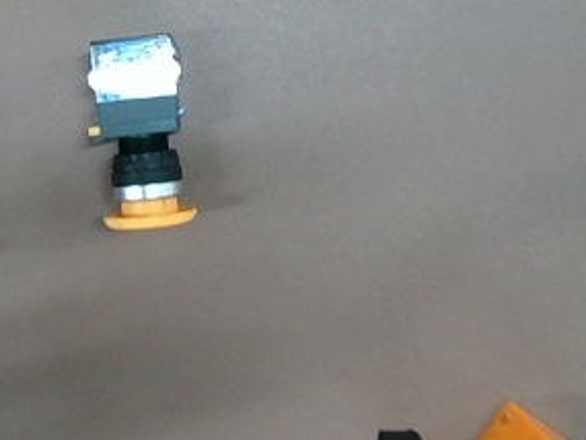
[INFO] est. distance the spot at column 510, row 346 to the yellow button near column 142, row 144 (cm): 18.9
[INFO] distance from the spot at column 167, row 85 to the spot at column 194, row 138 (cm): 3.7
[INFO] depth reading for the yellow button near column 142, row 144 (cm): 31.8
